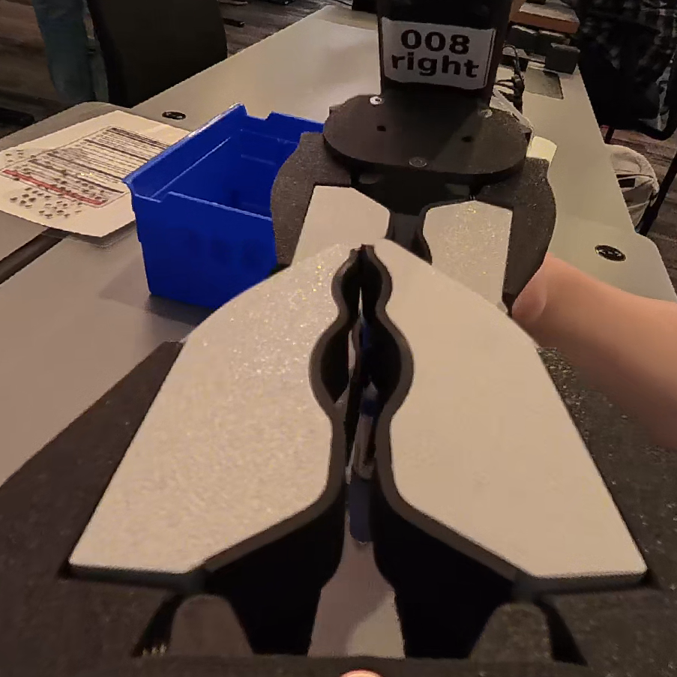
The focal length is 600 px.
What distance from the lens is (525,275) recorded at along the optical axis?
166mm

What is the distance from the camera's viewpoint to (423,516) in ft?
0.23

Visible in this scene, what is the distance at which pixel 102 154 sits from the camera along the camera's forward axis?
2.240 feet

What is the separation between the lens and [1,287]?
480 mm

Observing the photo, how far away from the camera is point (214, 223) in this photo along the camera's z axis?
1.396 feet

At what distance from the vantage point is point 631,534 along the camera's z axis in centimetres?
6.9

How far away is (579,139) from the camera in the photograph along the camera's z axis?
1095 mm

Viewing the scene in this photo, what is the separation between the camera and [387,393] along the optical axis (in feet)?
0.35

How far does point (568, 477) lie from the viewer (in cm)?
7.5
